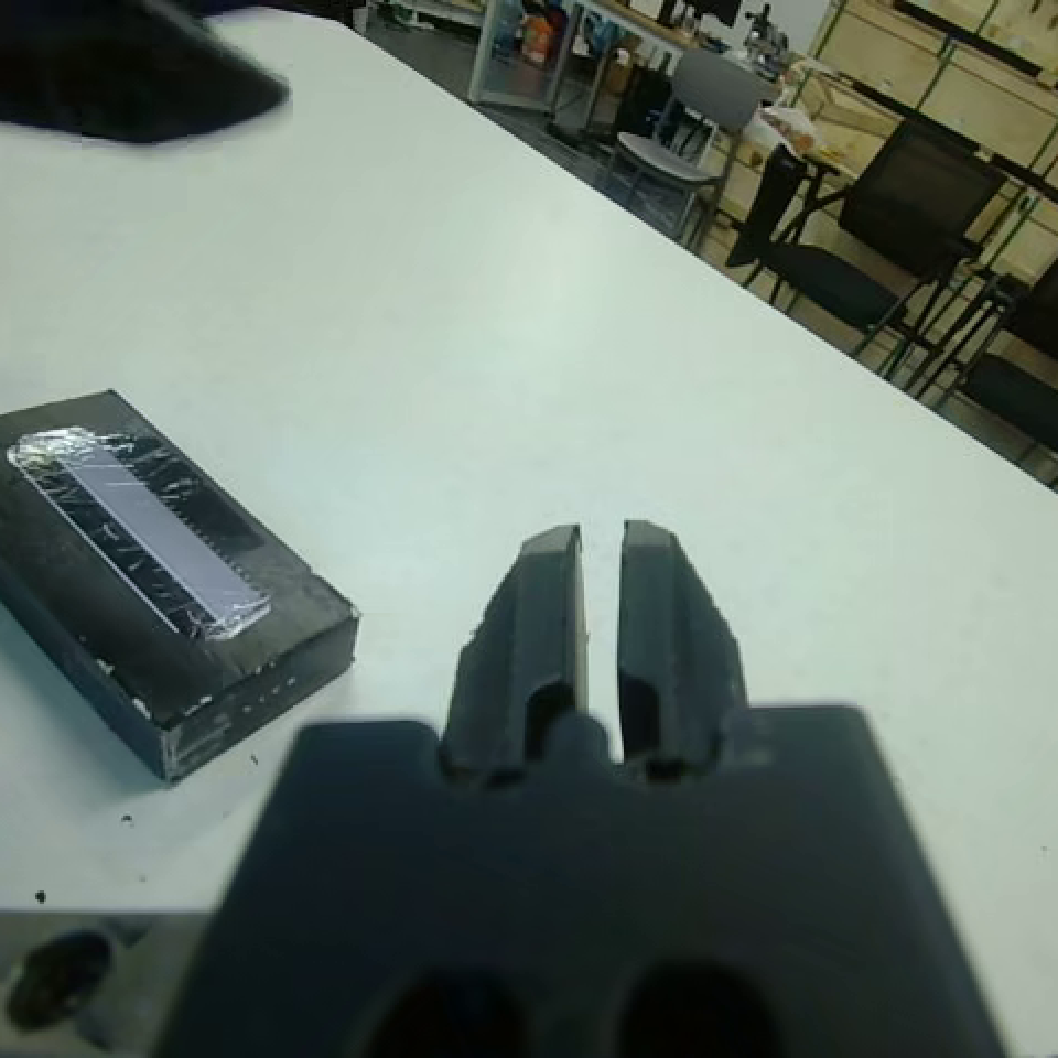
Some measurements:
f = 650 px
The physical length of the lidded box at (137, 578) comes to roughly 11.9 centimeters.
